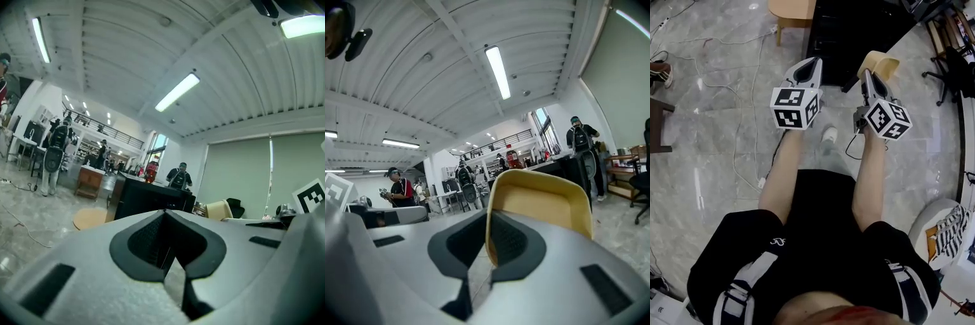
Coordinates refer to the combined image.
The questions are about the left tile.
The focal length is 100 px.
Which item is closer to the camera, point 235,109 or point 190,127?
point 235,109

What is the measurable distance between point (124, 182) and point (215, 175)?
2.520 m

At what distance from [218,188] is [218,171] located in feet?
1.466

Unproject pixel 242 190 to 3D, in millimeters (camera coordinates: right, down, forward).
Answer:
(1717, 607, 1688)

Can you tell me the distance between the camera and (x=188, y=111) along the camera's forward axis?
222.2 centimetres

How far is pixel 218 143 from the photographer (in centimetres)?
251.6

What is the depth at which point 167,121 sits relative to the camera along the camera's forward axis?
2949mm

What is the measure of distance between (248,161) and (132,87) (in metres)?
3.152

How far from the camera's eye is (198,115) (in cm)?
222.8

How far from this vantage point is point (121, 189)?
0.381m

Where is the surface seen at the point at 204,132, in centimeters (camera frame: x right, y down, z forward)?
(130.6, -94.8, 281.4)

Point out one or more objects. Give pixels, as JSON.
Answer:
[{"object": "black fridge", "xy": [145, 200]}]

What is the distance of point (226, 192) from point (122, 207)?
2.380 metres

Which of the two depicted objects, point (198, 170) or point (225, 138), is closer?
point (225, 138)

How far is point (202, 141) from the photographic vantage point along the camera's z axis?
2832mm

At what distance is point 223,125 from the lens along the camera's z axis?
2258mm

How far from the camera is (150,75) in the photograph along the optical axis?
4.868ft

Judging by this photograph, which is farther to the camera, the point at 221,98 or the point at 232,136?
the point at 232,136
